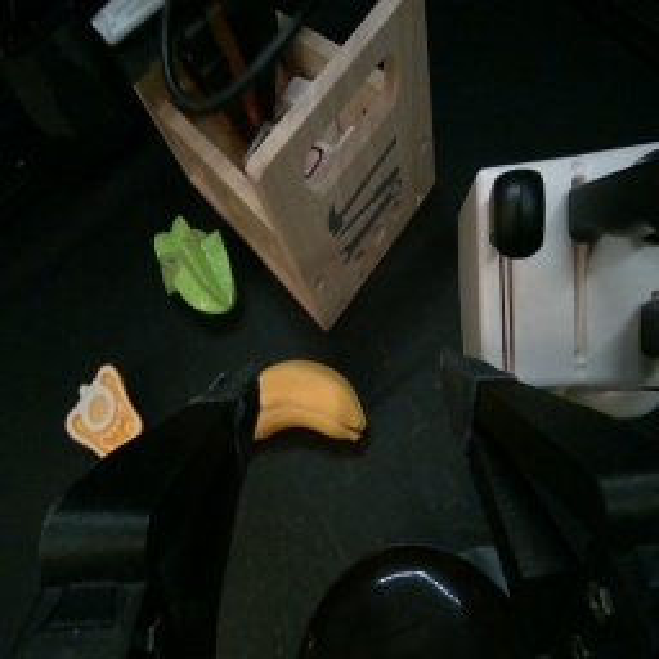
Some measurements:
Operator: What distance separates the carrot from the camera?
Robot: no carrot visible
